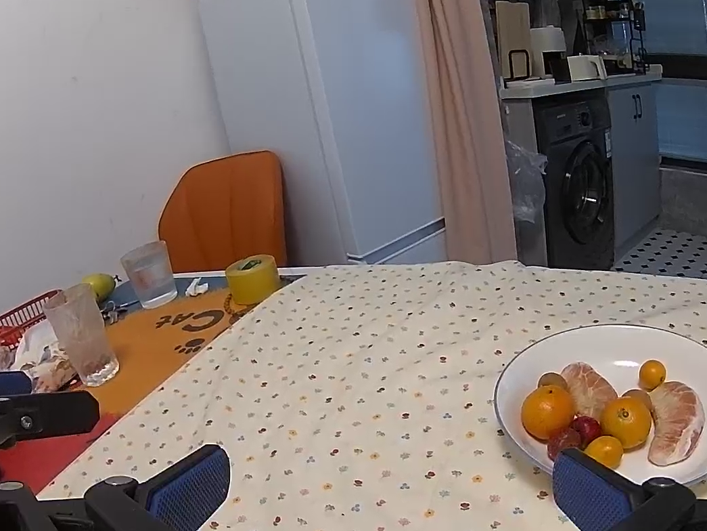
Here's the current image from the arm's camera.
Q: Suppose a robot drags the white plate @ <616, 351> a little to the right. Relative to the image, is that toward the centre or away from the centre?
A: away from the centre
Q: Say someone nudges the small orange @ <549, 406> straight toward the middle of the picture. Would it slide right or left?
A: left
